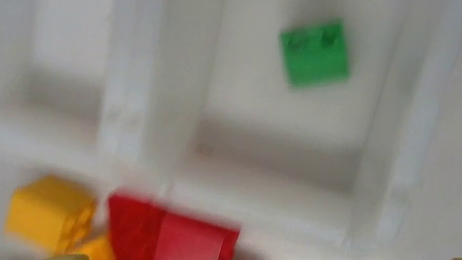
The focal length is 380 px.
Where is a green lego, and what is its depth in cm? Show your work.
Pixel: (313, 50)
Edge pixels: (284, 61), (346, 48)
Apparent size = sqrt((346 - 284)^2 + (61 - 48)^2) = 63 px
Actual size: about 3.1 cm
Depth = focal length * actual size / apparent size = 380 * 3.1 / 63 = 18.7 cm
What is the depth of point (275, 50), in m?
0.219
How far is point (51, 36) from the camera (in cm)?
24.1
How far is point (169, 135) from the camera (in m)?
0.194
